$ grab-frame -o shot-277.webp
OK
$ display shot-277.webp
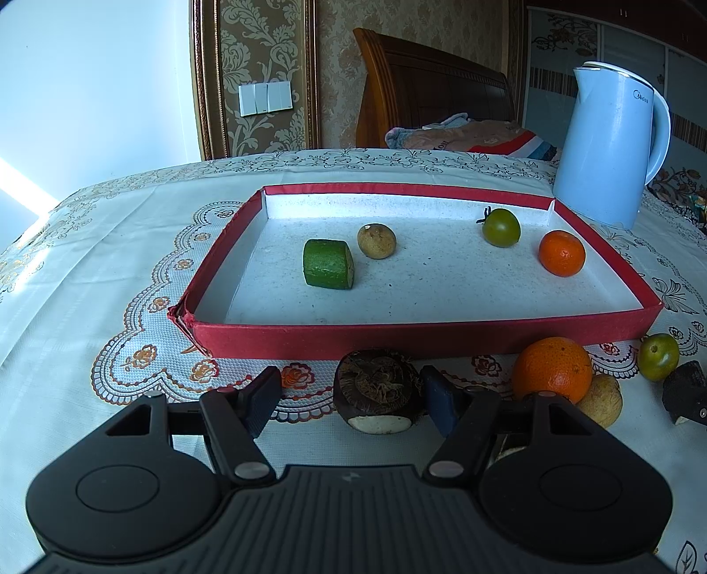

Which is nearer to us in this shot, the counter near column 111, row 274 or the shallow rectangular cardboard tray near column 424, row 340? the shallow rectangular cardboard tray
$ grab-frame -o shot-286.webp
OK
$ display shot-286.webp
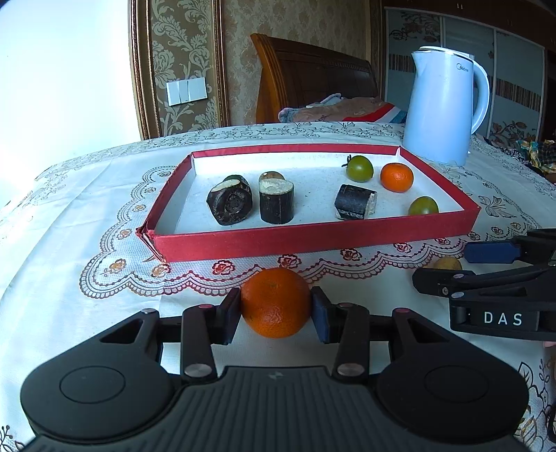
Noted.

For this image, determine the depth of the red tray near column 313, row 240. 203 mm
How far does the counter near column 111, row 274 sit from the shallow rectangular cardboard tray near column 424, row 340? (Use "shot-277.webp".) 272 mm
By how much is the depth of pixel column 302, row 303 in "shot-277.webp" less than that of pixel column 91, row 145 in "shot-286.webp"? 449 mm
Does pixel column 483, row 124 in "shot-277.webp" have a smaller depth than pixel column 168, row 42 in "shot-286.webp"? no
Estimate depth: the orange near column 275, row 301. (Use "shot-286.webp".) 130 mm
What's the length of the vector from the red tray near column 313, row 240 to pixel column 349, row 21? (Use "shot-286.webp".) 2470 mm
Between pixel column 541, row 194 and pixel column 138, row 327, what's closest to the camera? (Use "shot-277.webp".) pixel column 138, row 327
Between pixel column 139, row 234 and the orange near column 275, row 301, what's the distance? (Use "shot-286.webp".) 121 mm
